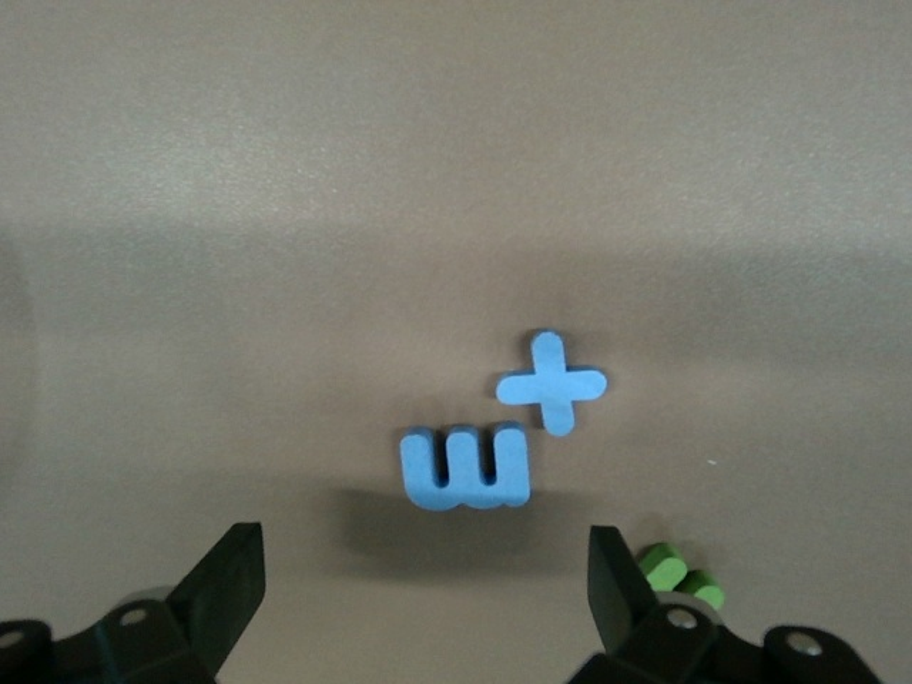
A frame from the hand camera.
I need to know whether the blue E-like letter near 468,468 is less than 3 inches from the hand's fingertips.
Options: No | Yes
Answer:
Yes
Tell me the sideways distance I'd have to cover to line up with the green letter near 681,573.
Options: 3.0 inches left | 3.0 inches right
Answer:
3.0 inches right
